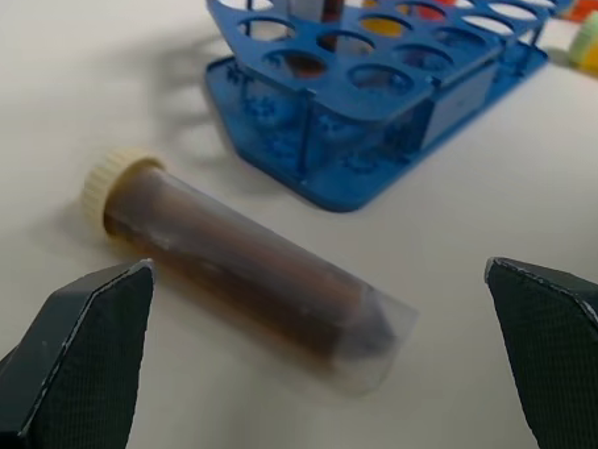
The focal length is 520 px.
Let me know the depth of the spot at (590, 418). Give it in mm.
71 mm

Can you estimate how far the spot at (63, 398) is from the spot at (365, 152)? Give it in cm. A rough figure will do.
21 cm

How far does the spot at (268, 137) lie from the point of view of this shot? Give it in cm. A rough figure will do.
25 cm

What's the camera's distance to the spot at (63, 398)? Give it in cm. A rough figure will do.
6 cm

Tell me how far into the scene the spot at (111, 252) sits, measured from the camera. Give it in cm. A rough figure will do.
19 cm

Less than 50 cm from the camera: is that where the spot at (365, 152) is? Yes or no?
yes

